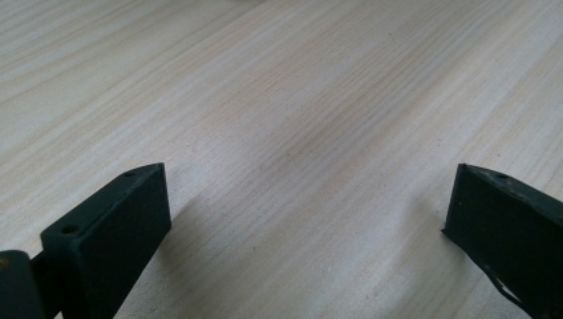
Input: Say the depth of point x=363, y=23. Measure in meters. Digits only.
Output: 0.142
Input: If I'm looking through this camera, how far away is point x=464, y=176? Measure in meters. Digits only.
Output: 0.079
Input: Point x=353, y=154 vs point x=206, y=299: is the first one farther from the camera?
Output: Yep.
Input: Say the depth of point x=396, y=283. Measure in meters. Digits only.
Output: 0.090
